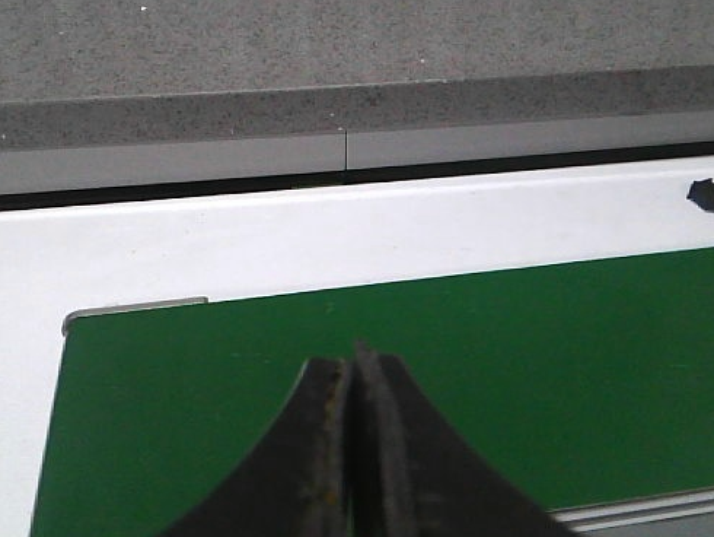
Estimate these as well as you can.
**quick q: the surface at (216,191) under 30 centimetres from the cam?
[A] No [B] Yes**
[A] No

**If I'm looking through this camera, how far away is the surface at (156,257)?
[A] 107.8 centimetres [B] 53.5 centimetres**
[B] 53.5 centimetres

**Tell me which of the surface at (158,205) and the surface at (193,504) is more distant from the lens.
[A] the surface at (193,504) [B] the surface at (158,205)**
[B] the surface at (158,205)

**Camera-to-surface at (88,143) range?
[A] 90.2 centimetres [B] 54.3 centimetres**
[B] 54.3 centimetres

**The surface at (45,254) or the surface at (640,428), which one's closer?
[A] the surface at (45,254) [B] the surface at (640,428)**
[B] the surface at (640,428)

